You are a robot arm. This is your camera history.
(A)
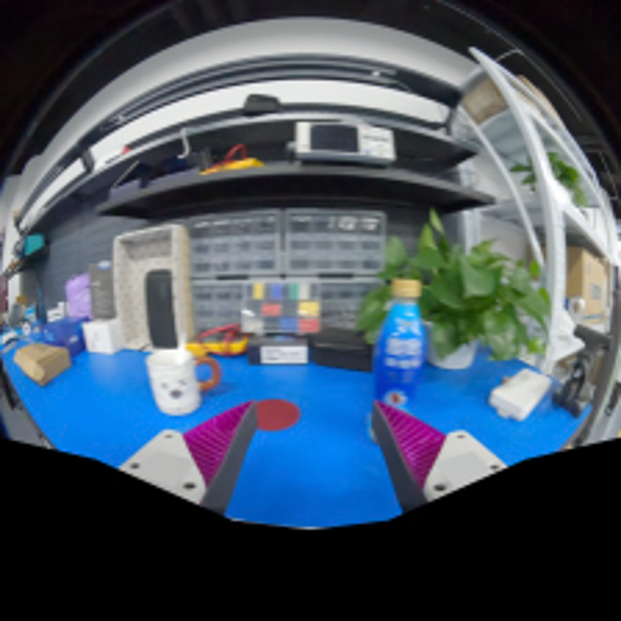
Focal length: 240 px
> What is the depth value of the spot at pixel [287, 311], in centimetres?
61.5
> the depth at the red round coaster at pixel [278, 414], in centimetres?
36.6
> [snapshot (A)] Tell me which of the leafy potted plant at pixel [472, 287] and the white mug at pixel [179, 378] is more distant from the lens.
white mug
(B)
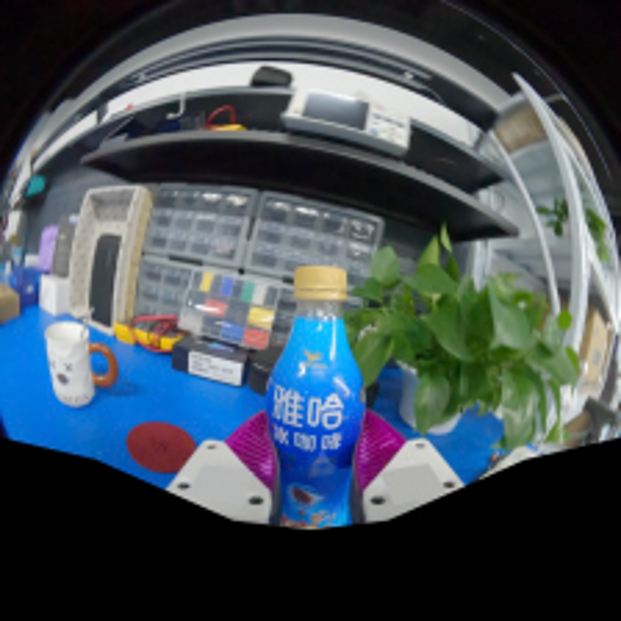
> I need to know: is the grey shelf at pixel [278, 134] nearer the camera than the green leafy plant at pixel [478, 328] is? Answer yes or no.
no
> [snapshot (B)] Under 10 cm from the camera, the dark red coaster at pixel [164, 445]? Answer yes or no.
no
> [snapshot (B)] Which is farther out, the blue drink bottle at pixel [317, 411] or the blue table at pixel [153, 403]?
blue table
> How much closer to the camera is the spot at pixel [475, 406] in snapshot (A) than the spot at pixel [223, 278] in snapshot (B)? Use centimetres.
13.7
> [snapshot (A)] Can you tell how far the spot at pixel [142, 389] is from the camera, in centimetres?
38.9
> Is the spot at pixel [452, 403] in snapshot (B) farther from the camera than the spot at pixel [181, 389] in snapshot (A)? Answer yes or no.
no
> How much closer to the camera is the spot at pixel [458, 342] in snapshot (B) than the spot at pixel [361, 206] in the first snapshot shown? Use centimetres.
54.5
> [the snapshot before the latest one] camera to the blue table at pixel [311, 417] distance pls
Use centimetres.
36.0
